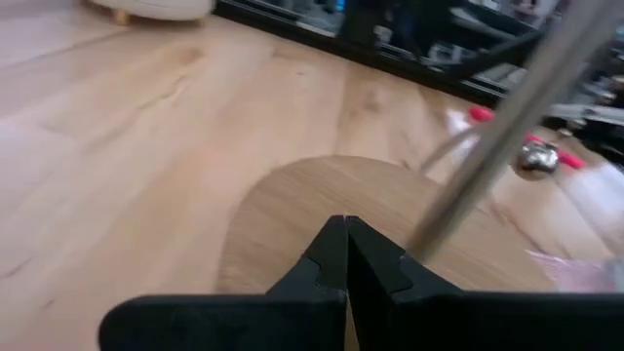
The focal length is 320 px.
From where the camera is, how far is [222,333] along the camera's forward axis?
0.117 ft

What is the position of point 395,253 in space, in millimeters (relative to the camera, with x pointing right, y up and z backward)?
(20, -19, -77)

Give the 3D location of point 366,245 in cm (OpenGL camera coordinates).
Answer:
(1.3, -1.8, -8.2)

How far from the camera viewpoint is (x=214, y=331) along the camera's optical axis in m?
0.036

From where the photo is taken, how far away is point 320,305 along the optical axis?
0.035 meters

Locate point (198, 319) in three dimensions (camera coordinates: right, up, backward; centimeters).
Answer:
(-1.3, -1.6, -3.5)

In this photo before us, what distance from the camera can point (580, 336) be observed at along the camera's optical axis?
0.121 feet

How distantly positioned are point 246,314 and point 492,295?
0.093ft

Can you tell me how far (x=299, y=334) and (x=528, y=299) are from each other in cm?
2.7

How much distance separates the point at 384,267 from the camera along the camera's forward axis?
6.9 centimetres

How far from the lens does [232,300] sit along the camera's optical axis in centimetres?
3.5

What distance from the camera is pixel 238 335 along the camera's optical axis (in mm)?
36

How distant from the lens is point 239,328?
0.035 metres

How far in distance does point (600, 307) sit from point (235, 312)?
41 mm

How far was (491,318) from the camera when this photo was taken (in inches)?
1.41
